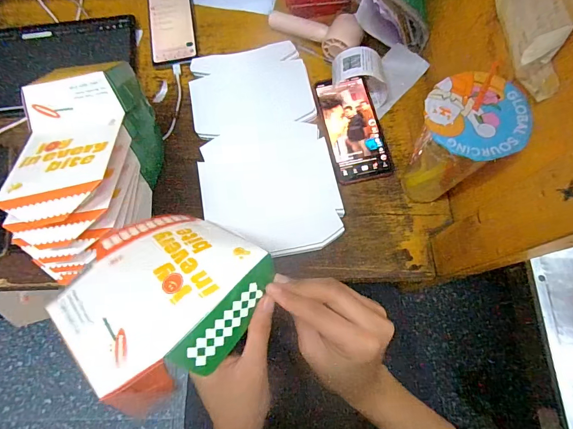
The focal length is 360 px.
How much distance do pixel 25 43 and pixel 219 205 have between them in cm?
43.7

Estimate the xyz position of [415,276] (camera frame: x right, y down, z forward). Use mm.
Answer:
(164, 79, 467)

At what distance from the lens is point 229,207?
0.479 m

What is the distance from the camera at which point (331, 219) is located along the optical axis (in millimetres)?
474

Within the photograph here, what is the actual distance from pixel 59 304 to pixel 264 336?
0.544 feet

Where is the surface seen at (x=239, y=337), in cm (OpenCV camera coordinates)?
(-3.7, 9.5, 28.3)

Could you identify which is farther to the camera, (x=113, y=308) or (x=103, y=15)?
(x=103, y=15)

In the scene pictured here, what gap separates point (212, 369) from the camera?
10.88 inches

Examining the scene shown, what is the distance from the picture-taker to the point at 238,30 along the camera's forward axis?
58.8cm

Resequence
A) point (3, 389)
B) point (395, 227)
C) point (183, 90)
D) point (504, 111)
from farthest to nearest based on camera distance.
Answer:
1. point (3, 389)
2. point (183, 90)
3. point (395, 227)
4. point (504, 111)

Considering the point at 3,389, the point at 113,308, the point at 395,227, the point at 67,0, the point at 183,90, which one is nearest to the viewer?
the point at 113,308

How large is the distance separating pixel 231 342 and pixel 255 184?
255 mm

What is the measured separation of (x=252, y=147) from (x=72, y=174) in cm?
24.3

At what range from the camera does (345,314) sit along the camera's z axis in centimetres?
28.0

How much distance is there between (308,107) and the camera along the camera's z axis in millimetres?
524

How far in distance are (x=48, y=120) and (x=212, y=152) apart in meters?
0.200

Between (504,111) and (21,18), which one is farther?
(21,18)

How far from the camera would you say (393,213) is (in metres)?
0.488

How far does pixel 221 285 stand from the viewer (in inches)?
10.91

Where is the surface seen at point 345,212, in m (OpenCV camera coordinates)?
(0.080, -0.004, 0.489)

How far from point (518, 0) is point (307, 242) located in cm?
32.9

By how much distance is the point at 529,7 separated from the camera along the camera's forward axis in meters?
0.321

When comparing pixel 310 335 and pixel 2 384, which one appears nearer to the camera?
pixel 310 335
